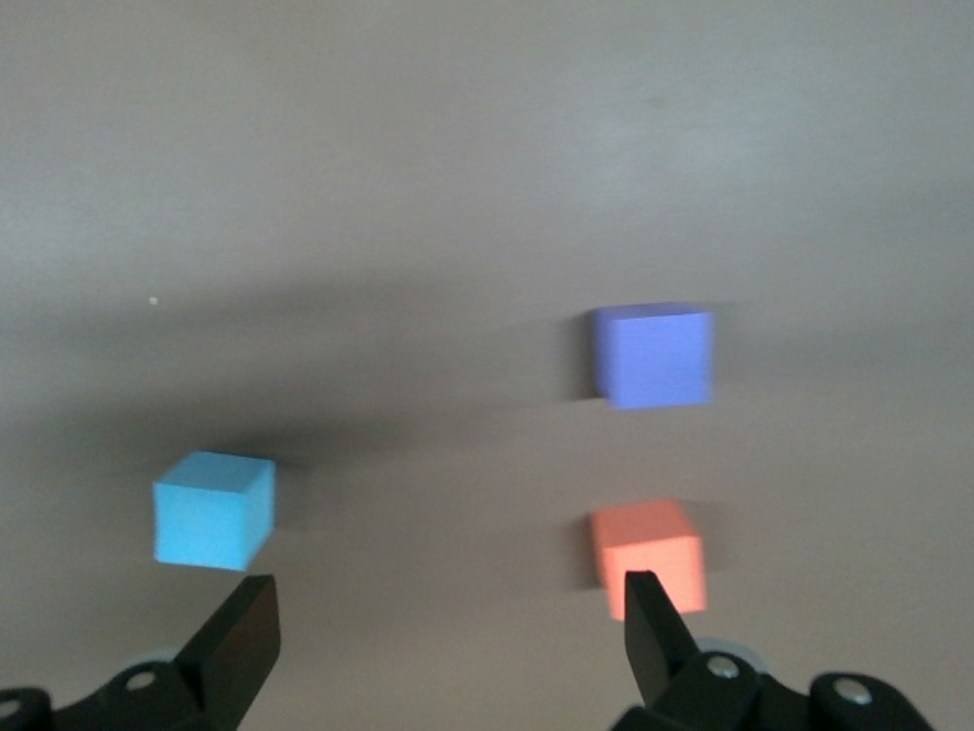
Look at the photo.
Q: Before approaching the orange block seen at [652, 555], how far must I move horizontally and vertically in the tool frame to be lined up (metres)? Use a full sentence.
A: The sideways and vertical offset from the gripper's axis to the orange block seen at [652, 555] is 0.126 m to the right and 0.100 m down.
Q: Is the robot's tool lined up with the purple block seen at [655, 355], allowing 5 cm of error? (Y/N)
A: N
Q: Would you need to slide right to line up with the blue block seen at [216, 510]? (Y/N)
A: N
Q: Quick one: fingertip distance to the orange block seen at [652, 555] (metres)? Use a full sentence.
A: The orange block seen at [652, 555] sits 0.288 m from the gripper's fingertips.
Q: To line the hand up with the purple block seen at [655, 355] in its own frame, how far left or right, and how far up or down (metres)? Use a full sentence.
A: The alignment correction needed for the purple block seen at [655, 355] in gripper coordinates is 0.117 m to the right and 0.043 m up.
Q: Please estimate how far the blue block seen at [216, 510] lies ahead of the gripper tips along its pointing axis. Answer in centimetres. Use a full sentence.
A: For the fingertips to be even with the blue block seen at [216, 510], the arm must advance 23.4 cm.
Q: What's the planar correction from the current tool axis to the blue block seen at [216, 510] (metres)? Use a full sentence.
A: To line the gripper up with the blue block seen at [216, 510] in its own frame, it should move 0.175 m to the left and 0.066 m down.
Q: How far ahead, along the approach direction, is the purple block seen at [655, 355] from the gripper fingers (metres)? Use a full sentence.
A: Depth-wise, along the approach, the purple block seen at [655, 355] lies in front of the fingers by 0.215 m.
